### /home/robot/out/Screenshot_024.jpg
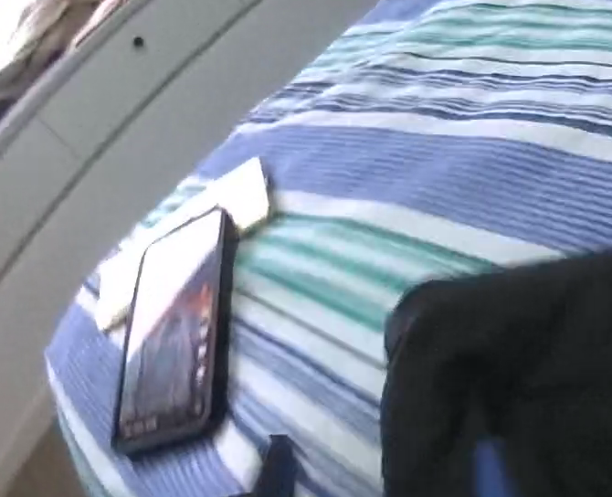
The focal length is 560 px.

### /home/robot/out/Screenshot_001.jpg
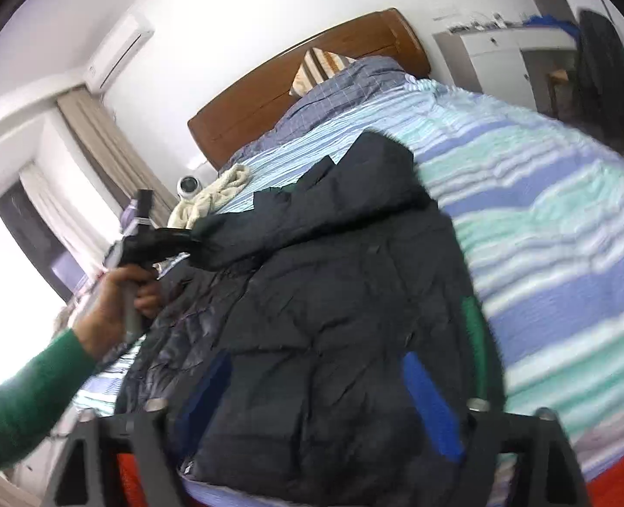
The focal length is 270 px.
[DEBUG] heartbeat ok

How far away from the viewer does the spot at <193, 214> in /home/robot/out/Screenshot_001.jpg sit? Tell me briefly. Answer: Depth: 932 mm.
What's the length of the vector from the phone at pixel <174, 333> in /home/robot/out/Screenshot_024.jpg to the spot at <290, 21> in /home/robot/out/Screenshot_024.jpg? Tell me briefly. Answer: Best guess: 1446 mm.
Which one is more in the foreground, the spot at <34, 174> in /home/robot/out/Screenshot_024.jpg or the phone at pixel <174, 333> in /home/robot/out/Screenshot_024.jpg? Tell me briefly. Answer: That's the phone at pixel <174, 333> in /home/robot/out/Screenshot_024.jpg.
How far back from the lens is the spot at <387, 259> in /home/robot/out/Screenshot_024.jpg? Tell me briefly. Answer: 255 mm, roughly.
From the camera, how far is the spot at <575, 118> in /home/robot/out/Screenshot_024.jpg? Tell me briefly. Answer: The camera is 250 mm from the spot at <575, 118> in /home/robot/out/Screenshot_024.jpg.
